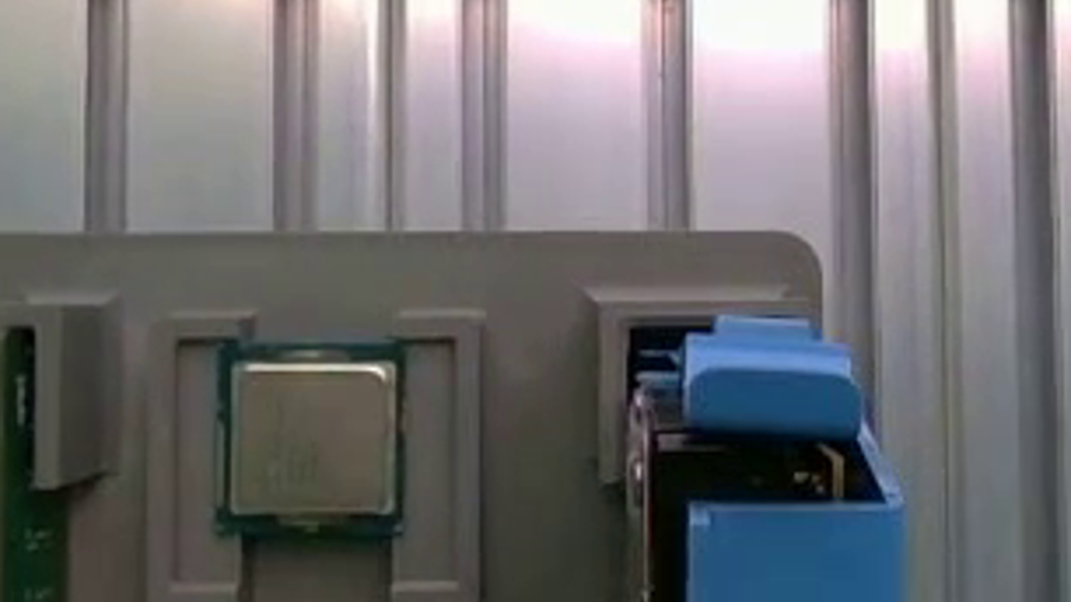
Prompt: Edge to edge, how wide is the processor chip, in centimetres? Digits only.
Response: 3.3

